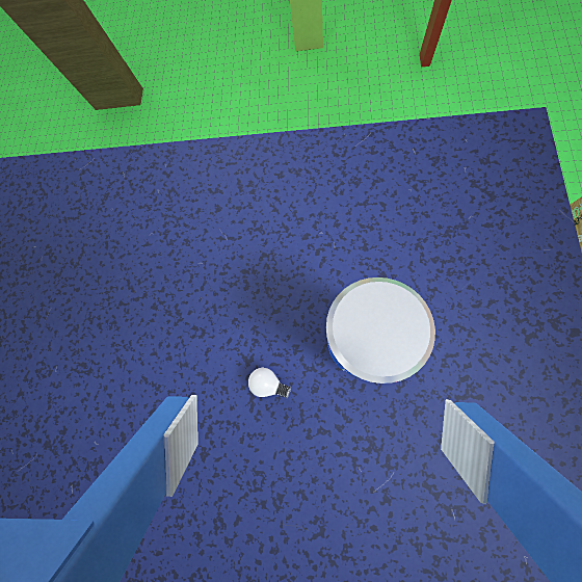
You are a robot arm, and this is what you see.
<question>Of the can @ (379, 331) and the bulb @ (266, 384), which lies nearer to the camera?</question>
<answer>It's the can.</answer>
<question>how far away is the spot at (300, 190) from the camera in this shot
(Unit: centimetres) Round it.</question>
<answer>Looks like 35cm.</answer>
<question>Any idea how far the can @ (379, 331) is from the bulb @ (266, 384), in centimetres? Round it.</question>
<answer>My estimate is 14cm.</answer>
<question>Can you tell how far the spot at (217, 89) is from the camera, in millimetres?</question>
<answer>Approximately 1422mm.</answer>
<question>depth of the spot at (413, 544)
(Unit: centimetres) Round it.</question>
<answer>Depth: 25cm.</answer>
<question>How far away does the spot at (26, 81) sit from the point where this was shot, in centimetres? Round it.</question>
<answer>The camera is 161cm from the spot at (26, 81).</answer>
